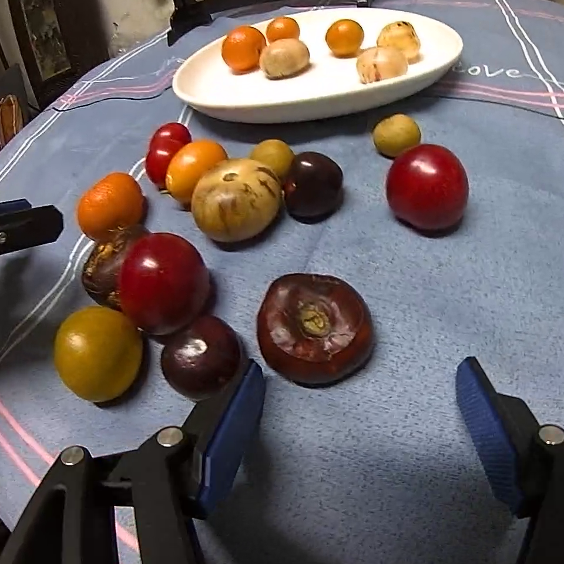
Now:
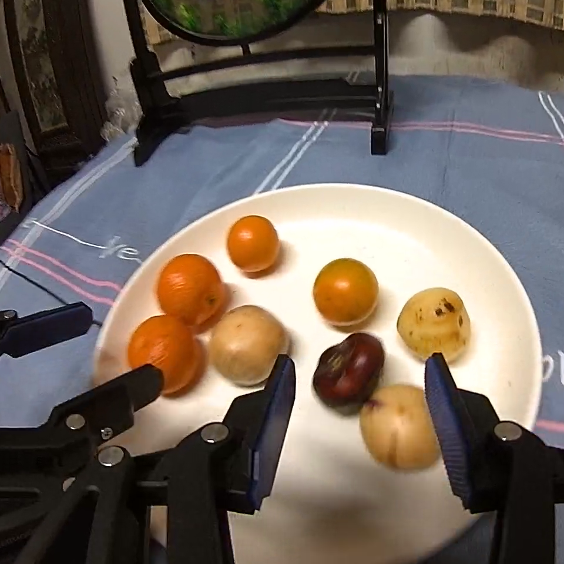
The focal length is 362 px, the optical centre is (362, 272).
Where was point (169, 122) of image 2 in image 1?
[194, 17]
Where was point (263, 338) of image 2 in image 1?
[297, 44]
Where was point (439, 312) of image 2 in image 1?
[399, 25]
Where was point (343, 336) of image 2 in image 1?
[343, 59]
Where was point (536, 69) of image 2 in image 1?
out of view
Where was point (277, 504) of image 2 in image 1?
[303, 111]
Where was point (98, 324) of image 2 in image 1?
[161, 94]
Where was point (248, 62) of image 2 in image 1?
out of view
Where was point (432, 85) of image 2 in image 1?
out of view
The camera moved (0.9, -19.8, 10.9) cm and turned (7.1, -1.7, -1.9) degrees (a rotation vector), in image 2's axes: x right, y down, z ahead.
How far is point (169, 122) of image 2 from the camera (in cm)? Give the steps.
In image 1: (194, 17)
Lens distortion: too large to triangulate
Estimated depth ≈ 45.5 cm
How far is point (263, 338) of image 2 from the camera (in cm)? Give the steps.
In image 1: (297, 44)
Lens distortion: too large to triangulate
Estimated depth ≈ 17.9 cm
